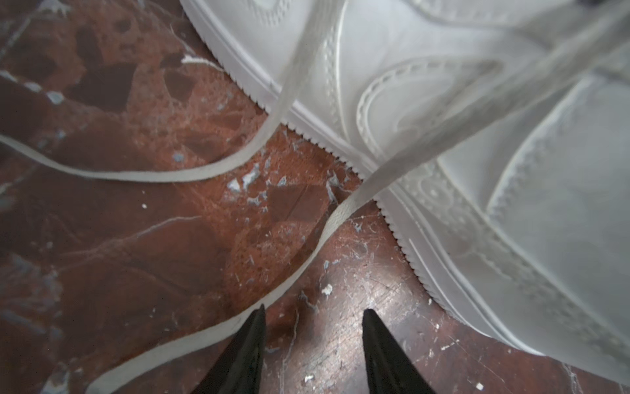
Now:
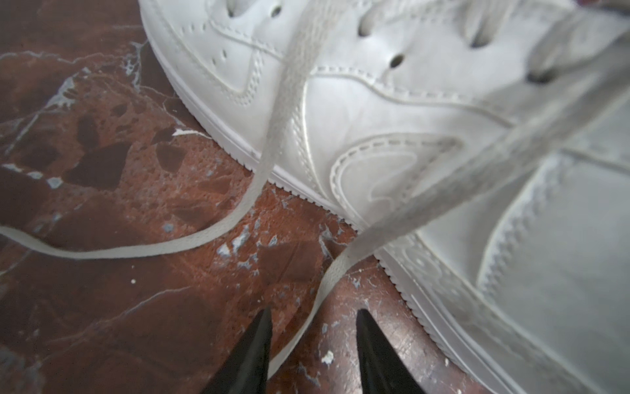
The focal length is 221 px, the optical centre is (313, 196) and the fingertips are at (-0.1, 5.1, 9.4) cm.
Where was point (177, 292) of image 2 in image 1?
[188, 220]
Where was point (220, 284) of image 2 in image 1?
[230, 217]
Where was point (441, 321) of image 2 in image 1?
[434, 259]
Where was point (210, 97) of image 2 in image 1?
[231, 15]
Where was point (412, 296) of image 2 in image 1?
[409, 240]
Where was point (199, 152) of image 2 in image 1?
[209, 83]
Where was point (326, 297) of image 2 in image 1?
[329, 238]
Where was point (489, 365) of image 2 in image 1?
[471, 297]
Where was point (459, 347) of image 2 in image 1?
[446, 284]
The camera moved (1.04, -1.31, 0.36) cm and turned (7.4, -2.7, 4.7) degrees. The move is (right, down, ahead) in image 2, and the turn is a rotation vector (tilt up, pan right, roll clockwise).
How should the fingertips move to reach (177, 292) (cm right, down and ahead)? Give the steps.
In image 1: (188, 220)
Lens distortion: small, but non-square pixels can throw off triangulation
Estimated depth ≈ 10.8 cm
Right of the camera ≈ -6.7 cm
Down from the camera ≈ 4.4 cm
Offset = (right, down, depth) - fingertips = (-6.7, 4.4, 10.8) - (-0.1, 5.1, 9.4) = (-6.6, -0.7, 1.4) cm
Is that point where the fingertips would close? no
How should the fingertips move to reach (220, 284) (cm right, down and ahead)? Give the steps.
In image 1: (230, 217)
Lens distortion: small, but non-square pixels can throw off triangulation
Estimated depth ≈ 11.1 cm
Right of the camera ≈ -4.7 cm
Down from the camera ≈ 4.1 cm
Offset = (right, down, depth) - fingertips = (-4.7, 4.1, 11.1) - (-0.1, 5.1, 9.4) = (-4.6, -1.0, 1.7) cm
Is that point where the fingertips would close? no
